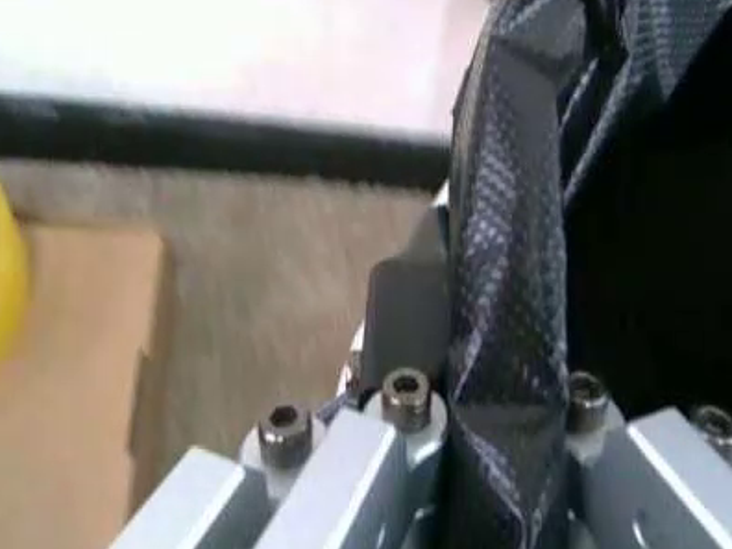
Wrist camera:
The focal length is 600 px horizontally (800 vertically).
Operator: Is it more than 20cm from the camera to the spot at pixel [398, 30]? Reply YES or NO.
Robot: YES
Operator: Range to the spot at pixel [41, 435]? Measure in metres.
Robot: 0.36
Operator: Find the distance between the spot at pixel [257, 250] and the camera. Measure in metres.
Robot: 0.49
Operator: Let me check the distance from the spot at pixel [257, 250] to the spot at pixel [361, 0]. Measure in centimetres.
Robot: 17
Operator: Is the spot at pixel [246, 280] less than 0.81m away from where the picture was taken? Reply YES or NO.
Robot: YES
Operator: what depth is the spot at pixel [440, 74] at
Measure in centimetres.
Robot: 45
